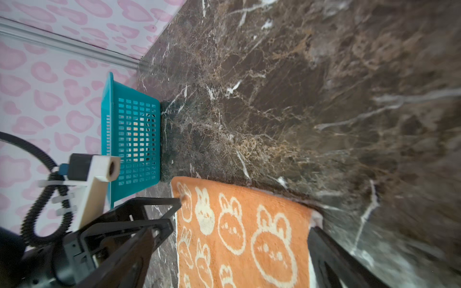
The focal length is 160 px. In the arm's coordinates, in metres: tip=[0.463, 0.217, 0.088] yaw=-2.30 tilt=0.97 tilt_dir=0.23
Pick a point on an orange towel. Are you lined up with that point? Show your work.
Orange towel: at (242, 230)
Going straight down, the gripper lands at: (288, 208)
Error right in the picture ≈ -0.057 m
Error up in the picture ≈ -0.037 m
Picture right, in the arm's axes = (cos(yaw), sin(yaw)) = (cos(-2.30), sin(-2.30)) = (-0.666, -0.746)
Picture up, in the arm's axes = (-sin(yaw), cos(yaw)) = (0.746, -0.666)
Move = error right × picture right + error up × picture up = -0.057 × (-0.666, -0.746) + (-0.037) × (0.746, -0.666) = (0.010, 0.067) m
Goal = tip + move = (0.463, 0.217) + (0.010, 0.067) = (0.473, 0.284) m
Distance to move = √(0.010² + 0.067²) = 0.068 m
Lined up (within 0.02 m)? 0.068 ≥ 0.02, so no
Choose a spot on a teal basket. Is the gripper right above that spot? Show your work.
Teal basket: at (130, 110)
Going straight down, the gripper lands at: (288, 208)
Error right in the picture ≈ -0.320 m
Error up in the picture ≈ 0.124 m
Picture right, in the arm's axes = (cos(yaw), sin(yaw)) = (cos(-2.30), sin(-2.30)) = (-0.666, -0.746)
Picture up, in the arm's axes = (-sin(yaw), cos(yaw)) = (0.746, -0.666)
Move = error right × picture right + error up × picture up = -0.320 × (-0.666, -0.746) + 0.124 × (0.746, -0.666) = (0.306, 0.156) m
Goal = tip + move = (0.463, 0.217) + (0.306, 0.156) = (0.769, 0.373) m
Distance to move = √(0.306² + 0.156²) = 0.343 m
Lined up (within 0.02 m)? 0.343 ≥ 0.02, so no
